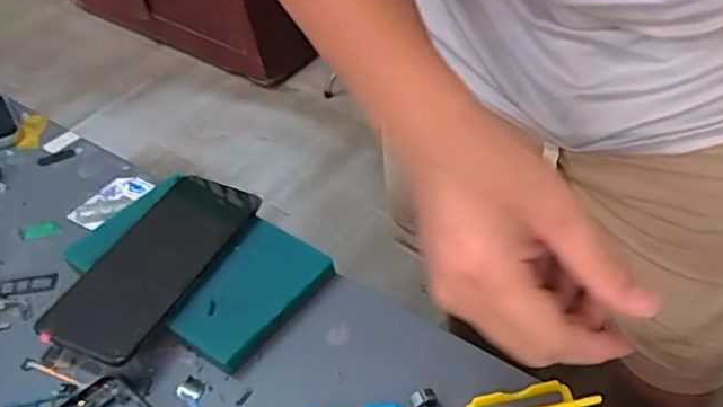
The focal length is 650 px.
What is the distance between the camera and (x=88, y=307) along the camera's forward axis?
46.9 cm

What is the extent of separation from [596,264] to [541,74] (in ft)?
0.733

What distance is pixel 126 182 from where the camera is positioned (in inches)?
23.21

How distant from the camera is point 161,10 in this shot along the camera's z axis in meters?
2.035

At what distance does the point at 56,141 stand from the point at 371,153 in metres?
1.014

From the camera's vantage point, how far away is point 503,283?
0.291m

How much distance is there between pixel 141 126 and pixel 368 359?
5.110 feet

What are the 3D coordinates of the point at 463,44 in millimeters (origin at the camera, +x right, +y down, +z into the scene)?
(80, -119, 507)

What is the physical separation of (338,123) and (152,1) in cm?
65.9

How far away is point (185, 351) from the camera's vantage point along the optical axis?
46.1cm

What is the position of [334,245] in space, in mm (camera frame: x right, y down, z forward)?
(-50, 93, 1443)

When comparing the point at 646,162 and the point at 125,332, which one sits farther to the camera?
the point at 646,162

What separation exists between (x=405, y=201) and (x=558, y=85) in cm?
27.3

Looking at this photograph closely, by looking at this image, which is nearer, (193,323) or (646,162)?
(193,323)

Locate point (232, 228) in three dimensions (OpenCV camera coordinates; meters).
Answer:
(-0.090, 0.020, 0.508)

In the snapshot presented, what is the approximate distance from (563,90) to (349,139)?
4.022ft

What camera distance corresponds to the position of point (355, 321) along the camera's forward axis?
46.6 centimetres

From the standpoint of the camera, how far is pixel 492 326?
30.0 centimetres

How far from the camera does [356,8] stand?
0.375m

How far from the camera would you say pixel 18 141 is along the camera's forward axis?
642 mm
